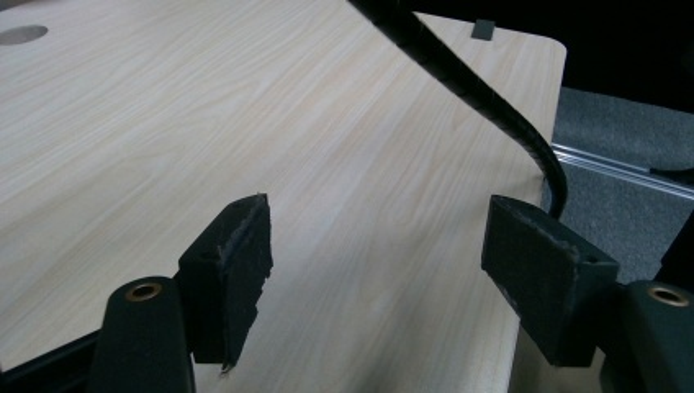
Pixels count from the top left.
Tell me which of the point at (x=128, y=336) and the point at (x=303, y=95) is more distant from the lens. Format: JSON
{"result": "point at (x=303, y=95)"}

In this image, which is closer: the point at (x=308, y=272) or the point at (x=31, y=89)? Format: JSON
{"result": "point at (x=308, y=272)"}

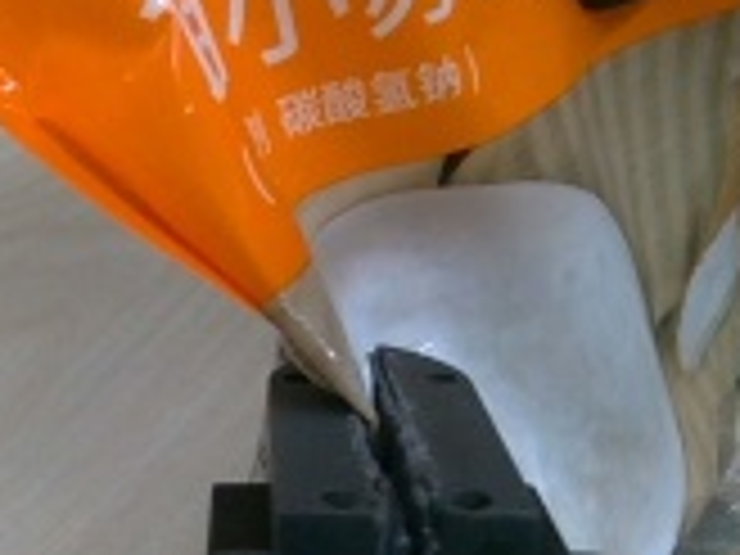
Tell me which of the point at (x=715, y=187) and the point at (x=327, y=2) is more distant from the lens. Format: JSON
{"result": "point at (x=715, y=187)"}

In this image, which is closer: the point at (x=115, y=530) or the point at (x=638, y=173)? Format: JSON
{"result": "point at (x=638, y=173)"}

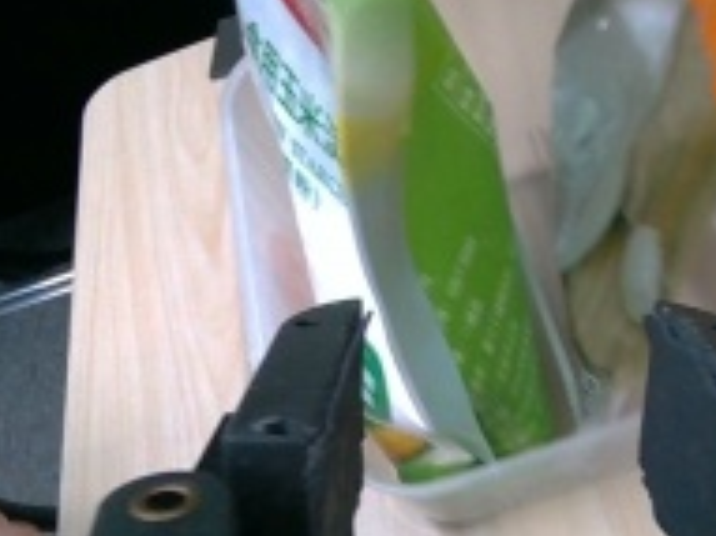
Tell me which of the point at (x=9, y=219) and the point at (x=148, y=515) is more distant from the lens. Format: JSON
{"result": "point at (x=9, y=219)"}

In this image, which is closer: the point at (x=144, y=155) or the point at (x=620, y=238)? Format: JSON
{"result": "point at (x=620, y=238)"}

